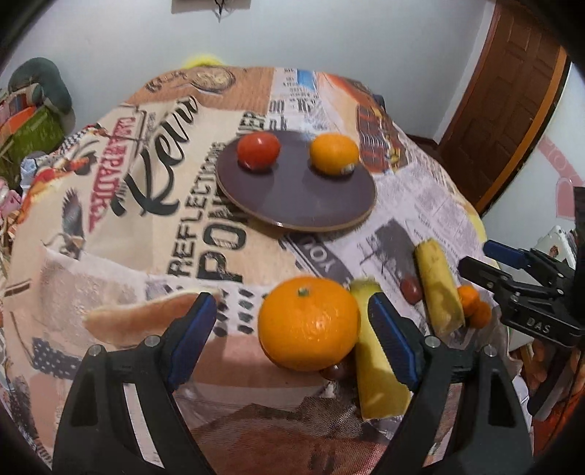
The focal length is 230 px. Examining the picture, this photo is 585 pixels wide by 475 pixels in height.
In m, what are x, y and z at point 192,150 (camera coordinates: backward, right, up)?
(-0.278, -0.141, 0.119)

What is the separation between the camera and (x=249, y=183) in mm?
242

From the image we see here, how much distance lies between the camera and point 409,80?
4.094 ft

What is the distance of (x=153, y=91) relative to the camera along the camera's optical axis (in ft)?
1.11

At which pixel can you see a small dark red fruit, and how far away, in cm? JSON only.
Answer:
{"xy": [333, 371], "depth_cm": 13.1}

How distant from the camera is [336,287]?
14.0 centimetres

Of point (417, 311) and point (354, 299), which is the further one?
point (417, 311)

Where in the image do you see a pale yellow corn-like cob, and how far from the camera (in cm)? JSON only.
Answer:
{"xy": [377, 379], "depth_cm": 11.6}

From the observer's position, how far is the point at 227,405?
0.372 ft

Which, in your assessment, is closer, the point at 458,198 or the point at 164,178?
the point at 164,178

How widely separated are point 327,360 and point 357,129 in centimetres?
40.0

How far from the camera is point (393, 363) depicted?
0.07 m

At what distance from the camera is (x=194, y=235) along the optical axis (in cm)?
19.8

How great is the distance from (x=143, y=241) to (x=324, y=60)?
4.688 ft

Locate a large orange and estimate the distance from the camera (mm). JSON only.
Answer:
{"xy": [308, 323], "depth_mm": 118}

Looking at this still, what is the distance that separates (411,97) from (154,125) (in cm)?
187.7

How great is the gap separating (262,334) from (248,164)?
18.5 cm

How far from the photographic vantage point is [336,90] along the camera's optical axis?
1.509 ft

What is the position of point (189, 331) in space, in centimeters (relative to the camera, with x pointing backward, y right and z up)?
(-7.7, -4.1, -3.8)

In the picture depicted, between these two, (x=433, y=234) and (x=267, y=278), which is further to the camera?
(x=433, y=234)
